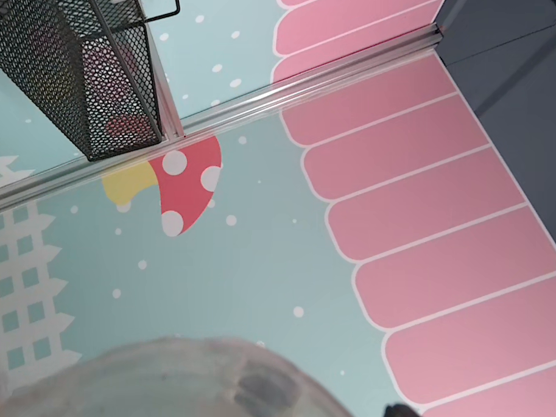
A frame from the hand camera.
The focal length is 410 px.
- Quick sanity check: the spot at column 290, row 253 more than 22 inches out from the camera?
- yes
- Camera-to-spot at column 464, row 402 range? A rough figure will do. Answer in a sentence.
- Along the camera's viewing axis, the spot at column 464, row 402 is 27 inches out.
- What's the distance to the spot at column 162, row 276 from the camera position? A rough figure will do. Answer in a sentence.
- The spot at column 162, row 276 is at a depth of 27 inches.
